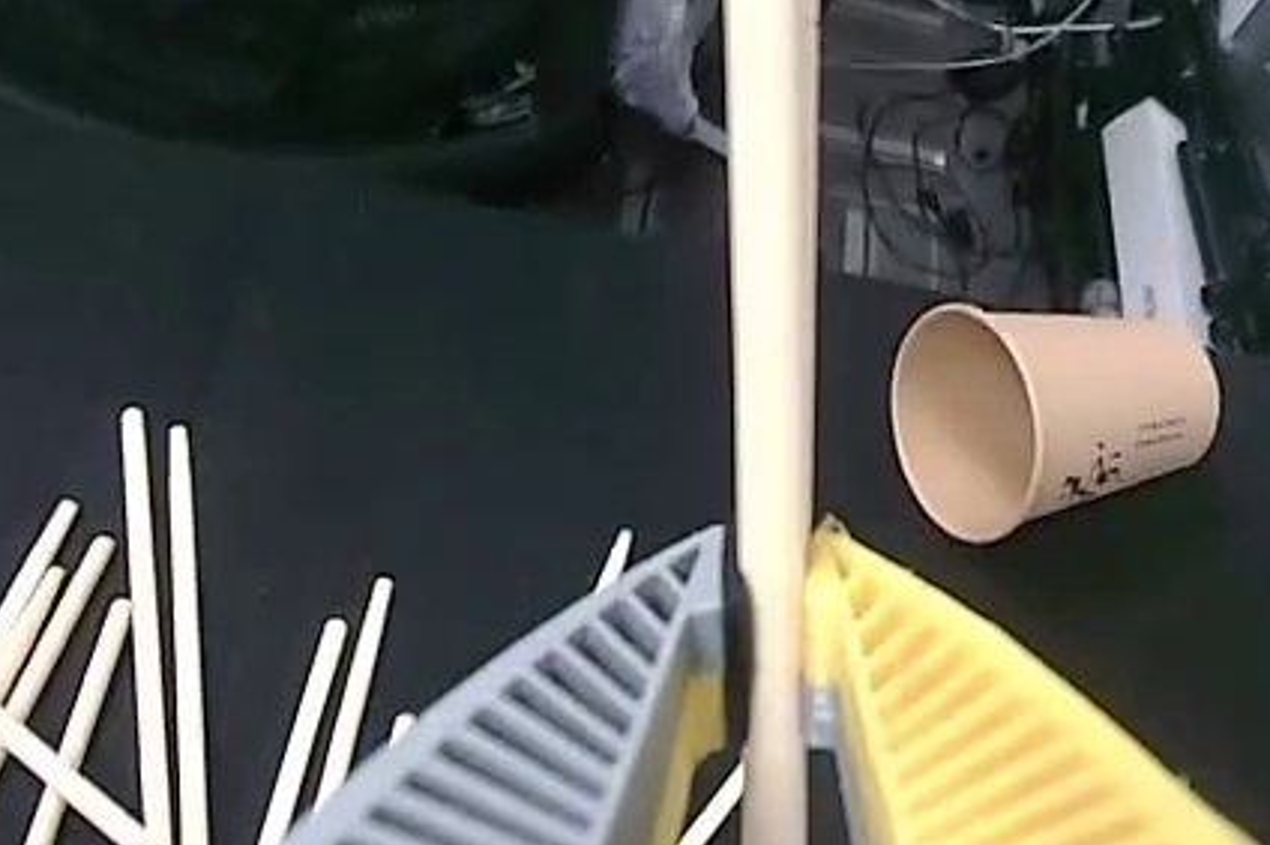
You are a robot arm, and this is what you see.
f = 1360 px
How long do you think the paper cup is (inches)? 4.2 inches.
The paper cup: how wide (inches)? 2.3 inches.
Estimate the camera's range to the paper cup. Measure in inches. 15.3 inches.
